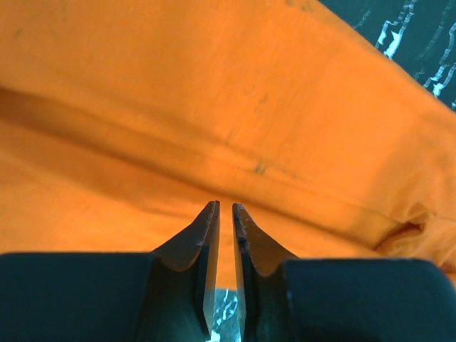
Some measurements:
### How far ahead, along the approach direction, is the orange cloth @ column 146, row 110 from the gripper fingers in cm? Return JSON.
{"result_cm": 4.3}

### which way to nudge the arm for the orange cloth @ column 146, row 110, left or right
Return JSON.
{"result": "left"}

